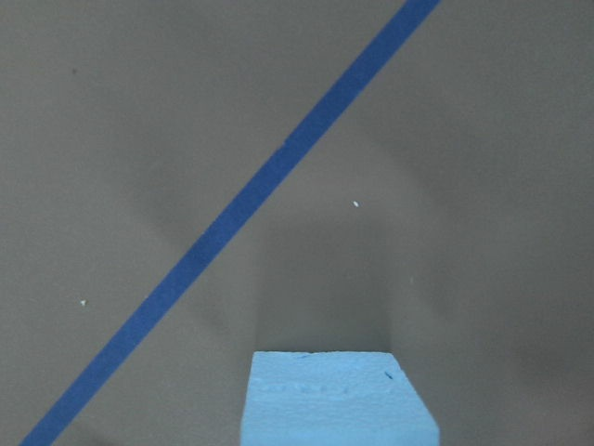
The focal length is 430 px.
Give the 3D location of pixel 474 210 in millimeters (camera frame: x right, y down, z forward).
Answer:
(73, -6, 177)

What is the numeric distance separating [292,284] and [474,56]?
0.380ft

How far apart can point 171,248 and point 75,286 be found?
0.041 metres

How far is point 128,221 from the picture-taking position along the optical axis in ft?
0.553

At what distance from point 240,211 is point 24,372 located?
4.28 inches

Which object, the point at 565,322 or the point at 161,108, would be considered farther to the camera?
the point at 565,322

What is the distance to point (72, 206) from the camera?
0.167 m

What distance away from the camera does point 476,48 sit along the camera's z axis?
0.556ft

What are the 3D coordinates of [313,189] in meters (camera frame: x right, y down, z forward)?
(0.006, -0.014, 0.172)

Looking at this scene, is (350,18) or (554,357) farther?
(554,357)

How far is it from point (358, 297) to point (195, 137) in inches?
3.60

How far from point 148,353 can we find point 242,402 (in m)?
0.044

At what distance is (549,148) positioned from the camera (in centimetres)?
17.6

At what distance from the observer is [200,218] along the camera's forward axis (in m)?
0.170

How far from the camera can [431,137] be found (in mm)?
172

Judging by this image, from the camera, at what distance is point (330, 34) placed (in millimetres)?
165

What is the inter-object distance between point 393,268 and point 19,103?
6.23 inches

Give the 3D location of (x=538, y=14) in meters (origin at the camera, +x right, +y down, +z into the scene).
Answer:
(0.096, -0.083, 0.169)

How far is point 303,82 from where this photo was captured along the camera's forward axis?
167mm

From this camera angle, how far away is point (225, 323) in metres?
0.176
